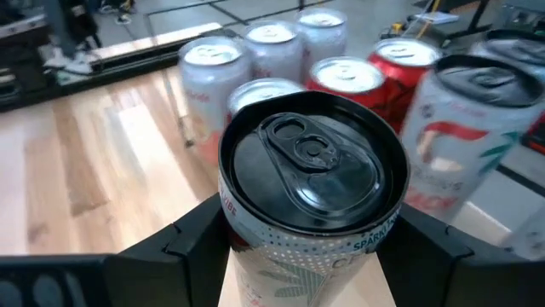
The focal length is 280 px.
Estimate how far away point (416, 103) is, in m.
0.16
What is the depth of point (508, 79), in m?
0.15
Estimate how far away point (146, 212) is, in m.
0.32
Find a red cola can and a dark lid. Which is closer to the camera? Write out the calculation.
Red cola can: pixel (345, 76), depth ≈ 21.4 cm
Dark lid: pixel (312, 157), depth ≈ 8.0 cm
Compare the depths: 8.0 < 21.4
Closer: dark lid
